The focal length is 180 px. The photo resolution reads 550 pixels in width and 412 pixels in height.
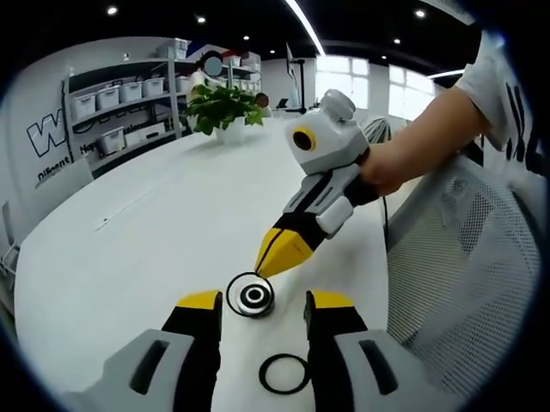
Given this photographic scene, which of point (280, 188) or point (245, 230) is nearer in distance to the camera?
point (245, 230)

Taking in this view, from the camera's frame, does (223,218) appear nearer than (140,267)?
No

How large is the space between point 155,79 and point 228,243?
2311mm

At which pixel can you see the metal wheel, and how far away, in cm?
(255, 297), 17.4 cm

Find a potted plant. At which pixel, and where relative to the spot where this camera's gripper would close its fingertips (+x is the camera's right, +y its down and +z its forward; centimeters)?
(221,106), offset (-21.6, -49.1, 53.6)

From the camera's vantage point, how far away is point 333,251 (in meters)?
0.249

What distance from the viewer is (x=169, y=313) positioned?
16.6 cm

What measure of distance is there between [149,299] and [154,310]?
0.76 inches

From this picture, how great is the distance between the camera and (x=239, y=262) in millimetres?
238

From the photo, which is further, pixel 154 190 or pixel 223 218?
pixel 154 190

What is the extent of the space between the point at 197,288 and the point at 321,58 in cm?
584.4

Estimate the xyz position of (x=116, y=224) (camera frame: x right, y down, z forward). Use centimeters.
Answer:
(-36.0, 3.4, 30.7)

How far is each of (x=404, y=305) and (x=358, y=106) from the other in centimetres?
547.5

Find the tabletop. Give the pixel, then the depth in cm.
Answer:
(130, 248), 25.0 cm

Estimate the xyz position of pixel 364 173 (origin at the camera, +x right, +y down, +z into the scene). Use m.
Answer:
(0.095, -0.037, 0.168)

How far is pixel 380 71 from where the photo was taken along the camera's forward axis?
3291 millimetres

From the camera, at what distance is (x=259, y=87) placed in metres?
3.736

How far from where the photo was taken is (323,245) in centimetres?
25.9

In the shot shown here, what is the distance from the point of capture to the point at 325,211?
14.5 cm

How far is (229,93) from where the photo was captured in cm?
66.1

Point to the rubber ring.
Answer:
(231, 291)
